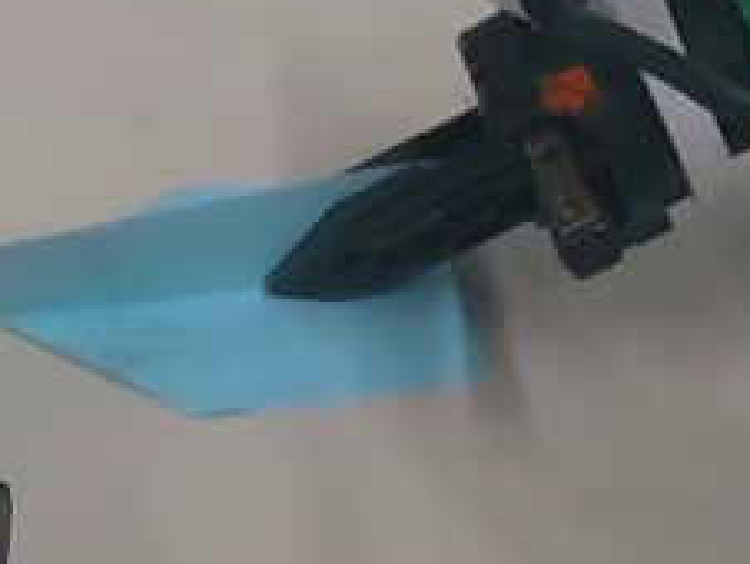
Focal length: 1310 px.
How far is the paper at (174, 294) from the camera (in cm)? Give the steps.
Physical span ≈ 5.3 cm
Edge pixels: (164, 204), (189, 411)
Span in pixels = √((189 - 164)² + (411 - 204)²) = 209 px
Distance from the camera = focal length · physical span / span in pixels = 1310 · 5.3 / 209 = 33.2 cm
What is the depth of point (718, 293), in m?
0.347
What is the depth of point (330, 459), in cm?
30.2
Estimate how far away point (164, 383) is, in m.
0.317
